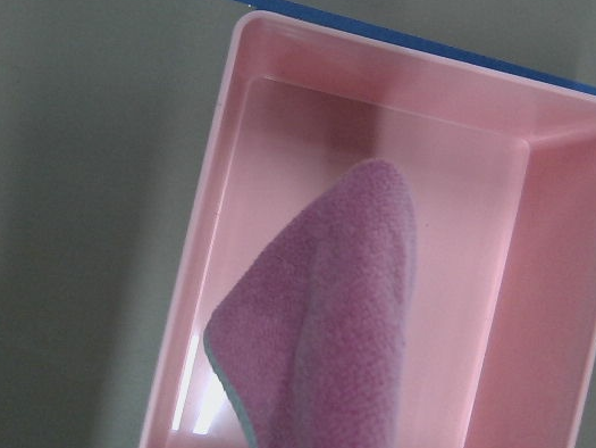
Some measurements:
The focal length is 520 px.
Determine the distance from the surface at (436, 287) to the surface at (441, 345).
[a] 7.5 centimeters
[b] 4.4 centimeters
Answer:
[b] 4.4 centimeters
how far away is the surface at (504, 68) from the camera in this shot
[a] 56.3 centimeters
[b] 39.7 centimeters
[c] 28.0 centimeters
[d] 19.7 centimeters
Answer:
[b] 39.7 centimeters
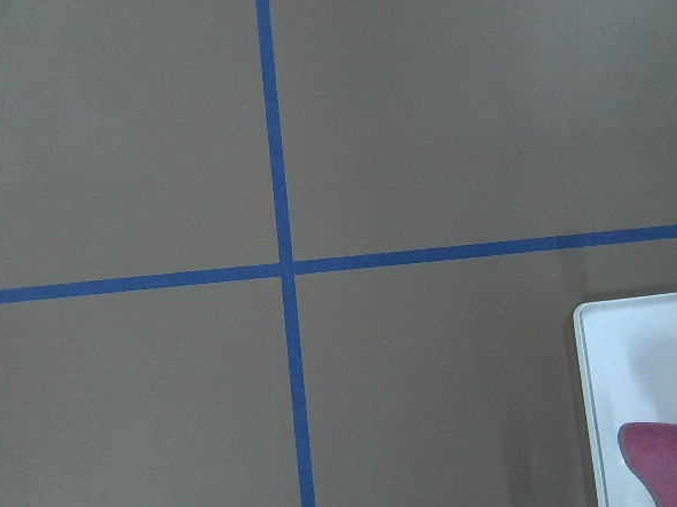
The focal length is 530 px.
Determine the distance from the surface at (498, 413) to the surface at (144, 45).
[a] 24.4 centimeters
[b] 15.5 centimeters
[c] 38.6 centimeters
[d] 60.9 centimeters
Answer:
[c] 38.6 centimeters
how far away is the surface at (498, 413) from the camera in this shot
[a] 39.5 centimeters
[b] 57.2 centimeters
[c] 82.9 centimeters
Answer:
[a] 39.5 centimeters
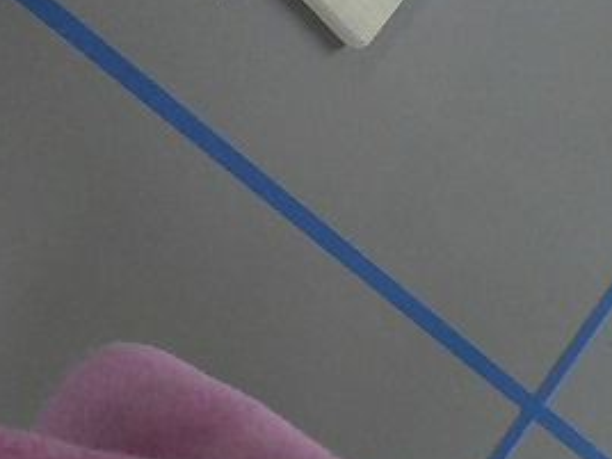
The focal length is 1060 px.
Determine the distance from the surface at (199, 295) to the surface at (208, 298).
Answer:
0.5 centimeters
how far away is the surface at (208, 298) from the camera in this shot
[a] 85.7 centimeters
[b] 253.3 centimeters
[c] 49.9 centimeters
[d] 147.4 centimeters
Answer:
[c] 49.9 centimeters
